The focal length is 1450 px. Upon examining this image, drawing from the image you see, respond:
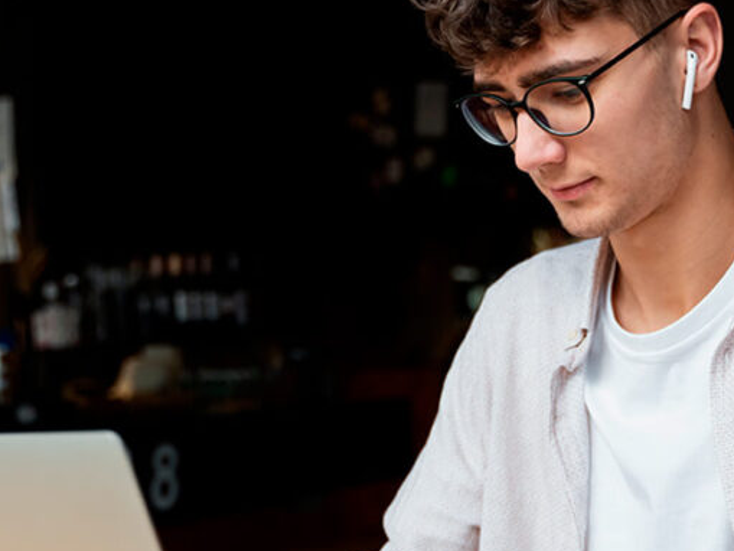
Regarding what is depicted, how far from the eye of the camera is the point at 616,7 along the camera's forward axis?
4.49 ft

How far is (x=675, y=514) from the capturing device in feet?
4.56

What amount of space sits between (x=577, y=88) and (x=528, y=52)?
6 cm

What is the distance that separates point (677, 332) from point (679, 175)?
0.51 feet

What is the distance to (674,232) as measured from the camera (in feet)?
4.77

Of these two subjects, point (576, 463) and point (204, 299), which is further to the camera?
point (204, 299)

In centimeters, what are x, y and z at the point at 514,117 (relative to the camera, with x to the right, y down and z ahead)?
(14, -15, 137)

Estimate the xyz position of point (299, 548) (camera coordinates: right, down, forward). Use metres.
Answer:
(-0.24, 0.95, 5.01)

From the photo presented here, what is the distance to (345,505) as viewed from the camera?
5.25m

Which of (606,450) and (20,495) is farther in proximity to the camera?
(606,450)

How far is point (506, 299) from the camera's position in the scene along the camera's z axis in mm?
1613

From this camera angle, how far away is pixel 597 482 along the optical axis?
1.46 metres

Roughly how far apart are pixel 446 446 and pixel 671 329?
30 cm

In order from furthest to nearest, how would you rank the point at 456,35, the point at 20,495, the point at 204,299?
the point at 204,299 → the point at 456,35 → the point at 20,495

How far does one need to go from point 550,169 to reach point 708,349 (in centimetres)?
25

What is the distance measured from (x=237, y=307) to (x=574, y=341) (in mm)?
5018

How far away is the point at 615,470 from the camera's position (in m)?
1.44

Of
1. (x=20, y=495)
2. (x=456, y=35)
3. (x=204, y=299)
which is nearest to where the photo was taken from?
(x=20, y=495)

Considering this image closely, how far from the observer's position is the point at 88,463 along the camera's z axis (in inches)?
29.8

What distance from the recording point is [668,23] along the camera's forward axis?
1.36 m

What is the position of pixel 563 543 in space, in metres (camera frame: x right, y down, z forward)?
(0.20, 0.27, 1.44)

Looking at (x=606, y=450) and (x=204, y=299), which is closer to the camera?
(x=606, y=450)

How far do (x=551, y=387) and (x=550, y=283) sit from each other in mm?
145
